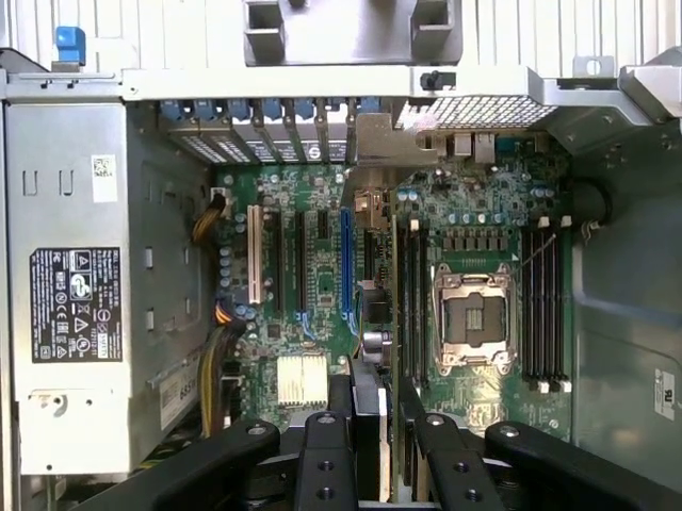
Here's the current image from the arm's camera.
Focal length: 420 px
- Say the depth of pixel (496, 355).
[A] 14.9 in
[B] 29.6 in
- [A]
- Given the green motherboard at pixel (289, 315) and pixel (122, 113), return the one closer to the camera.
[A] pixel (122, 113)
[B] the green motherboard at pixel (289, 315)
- [A]
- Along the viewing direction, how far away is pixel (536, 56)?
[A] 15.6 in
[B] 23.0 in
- [A]
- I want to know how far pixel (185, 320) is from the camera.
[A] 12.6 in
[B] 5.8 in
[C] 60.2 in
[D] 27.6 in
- [A]
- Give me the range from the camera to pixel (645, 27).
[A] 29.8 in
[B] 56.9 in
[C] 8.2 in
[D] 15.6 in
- [D]
